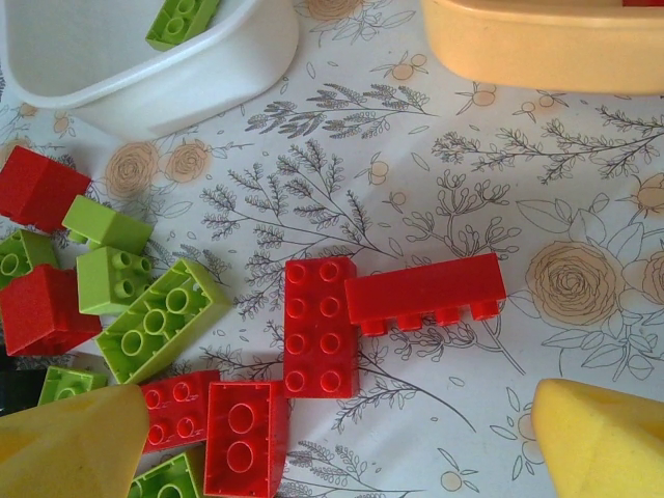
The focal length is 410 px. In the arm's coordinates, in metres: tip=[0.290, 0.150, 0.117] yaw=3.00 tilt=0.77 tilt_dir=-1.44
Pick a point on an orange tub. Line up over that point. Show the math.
Orange tub: pixel (550, 40)
Going straight down, the gripper lands at: (395, 387)
Error right in the picture ≈ 0.077 m
Error up in the picture ≈ 0.129 m
Picture right, in the arm's axes = (cos(yaw), sin(yaw)) = (cos(3.00), sin(3.00)) = (-0.990, 0.141)
Picture up, in the arm's axes = (-sin(yaw), cos(yaw)) = (-0.141, -0.990)
Move = error right × picture right + error up × picture up = 0.077 × (-0.990, 0.141) + 0.129 × (-0.141, -0.990) = (-0.094, -0.117) m
Target = tip + move = (0.290, 0.150) + (-0.094, -0.117) = (0.196, 0.033) m
Length of the move = √((-0.094)² + (-0.117)²) = 0.150 m
Lined up before moving (within 0.02 m)? 0.150 ≥ 0.02, so no
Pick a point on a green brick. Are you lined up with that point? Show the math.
Green brick: pixel (181, 17)
Going straight down, the gripper lands at: (395, 387)
Error right in the picture ≈ -0.123 m
Error up in the picture ≈ 0.231 m
Picture right, in the arm's axes = (cos(yaw), sin(yaw)) = (cos(3.00), sin(3.00)) = (-0.990, 0.141)
Picture up, in the arm's axes = (-sin(yaw), cos(yaw)) = (-0.141, -0.990)
Move = error right × picture right + error up × picture up = -0.123 × (-0.990, 0.141) + 0.231 × (-0.141, -0.990) = (0.089, -0.246) m
Target = tip + move = (0.290, 0.150) + (0.089, -0.246) = (0.379, -0.096) m
Length of the move = √(0.089² + (-0.246)²) = 0.262 m
Lined up (within 0.02 m)? 0.262 ≥ 0.02, so no
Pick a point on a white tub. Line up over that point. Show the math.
White tub: pixel (208, 73)
Going straight down, the gripper lands at: (395, 387)
Error right in the picture ≈ -0.078 m
Error up in the picture ≈ 0.153 m
Picture right, in the arm's axes = (cos(yaw), sin(yaw)) = (cos(3.00), sin(3.00)) = (-0.990, 0.141)
Picture up, in the arm's axes = (-sin(yaw), cos(yaw)) = (-0.141, -0.990)
Move = error right × picture right + error up × picture up = -0.078 × (-0.990, 0.141) + 0.153 × (-0.141, -0.990) = (0.056, -0.162) m
Target = tip + move = (0.290, 0.150) + (0.056, -0.162) = (0.346, -0.012) m
Length of the move = √(0.056² + (-0.162)²) = 0.171 m
Lined up before moving (within 0.02 m)? 0.171 ≥ 0.02, so no
